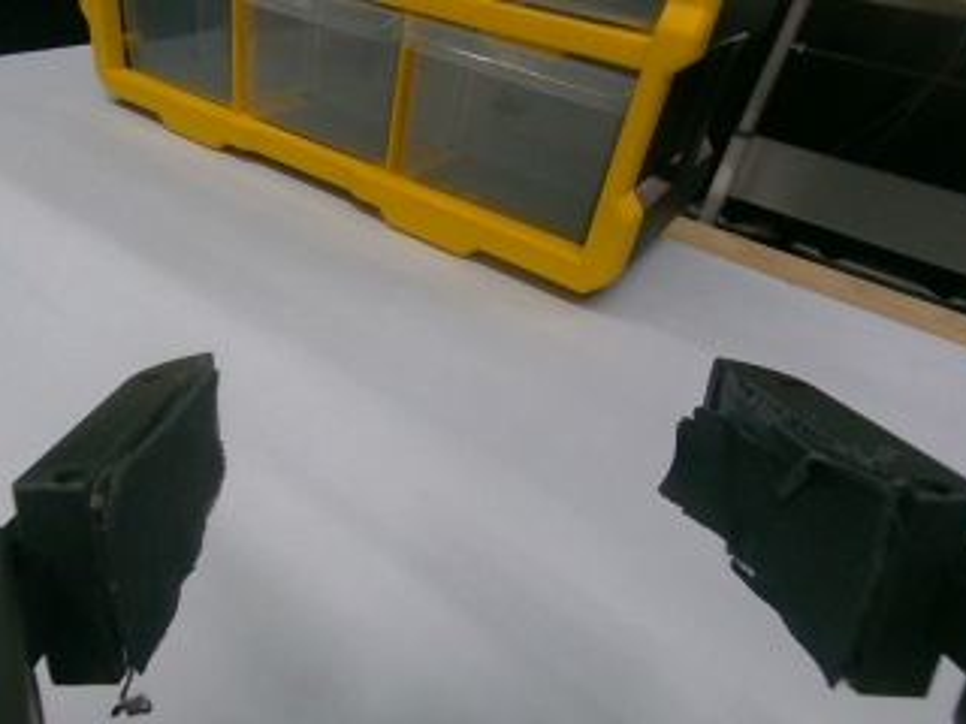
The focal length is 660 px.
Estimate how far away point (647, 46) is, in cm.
25.5
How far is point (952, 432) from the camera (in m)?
0.27
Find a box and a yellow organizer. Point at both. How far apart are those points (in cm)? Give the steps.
Box: pixel (517, 110), depth ≈ 30.6 cm
Yellow organizer: pixel (469, 110), depth ≈ 32.2 cm
Difference in the image plane ≈ 2.2 cm
Depth difference = 32.2 - 30.6 = 1.6 cm
Straight-line distance = √(difference in the image plane² + depth difference²) = √(2.2² + 1.6²) = 2.7 cm
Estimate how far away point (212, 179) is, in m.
0.39
